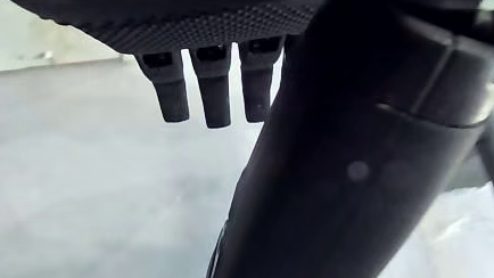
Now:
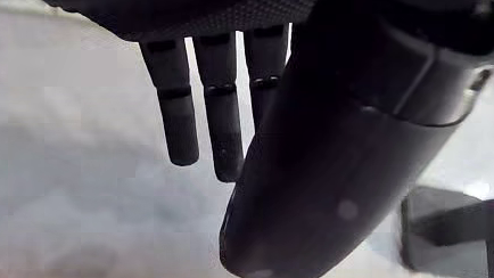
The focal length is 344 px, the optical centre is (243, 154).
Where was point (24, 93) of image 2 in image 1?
[50, 132]
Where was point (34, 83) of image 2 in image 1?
[56, 121]
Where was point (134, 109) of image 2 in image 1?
[146, 119]
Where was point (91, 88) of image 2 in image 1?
[104, 112]
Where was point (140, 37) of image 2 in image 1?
on the gripper
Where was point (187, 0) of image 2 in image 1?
on the gripper
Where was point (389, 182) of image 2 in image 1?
on the gripper
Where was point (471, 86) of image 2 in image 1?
on the gripper
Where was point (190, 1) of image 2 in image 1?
on the gripper
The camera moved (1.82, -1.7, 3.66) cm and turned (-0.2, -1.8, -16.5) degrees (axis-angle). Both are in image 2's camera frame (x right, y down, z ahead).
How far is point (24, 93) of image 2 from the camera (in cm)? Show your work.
Same point in image 1: (50, 132)
Lens distortion: small
With the camera's turn undone = (50, 132) rotated by (0.2, 1.8, 16.5) degrees = (78, 80)
Shift in x = 78 - 24 = 54 px
Pixels from centre = 78 - 243 = -165 px
Depth = (focal length * move right - pixels from centre * move ahead) / shift = (344 * 1.82 - (-165) * 3.66) / 54 = (626.08 - (-603.9)) / 54 = 1229.98 / 54 = 22.8 cm
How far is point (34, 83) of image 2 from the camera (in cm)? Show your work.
Same point in image 1: (56, 121)
Lens distortion: small
With the camera's turn undone = (56, 121) rotated by (0.2, 1.8, 16.5) degrees = (86, 71)
Shift in x = 86 - 34 = 52 px
Pixels from centre = 86 - 243 = -157 px
Depth = (focal length * move right - pixels from centre * move ahead) / shift = (344 * 1.82 - (-157) * 3.66) / 52 = (626.08 - (-574.62)) / 52 = 1200.7 / 52 = 23.1 cm
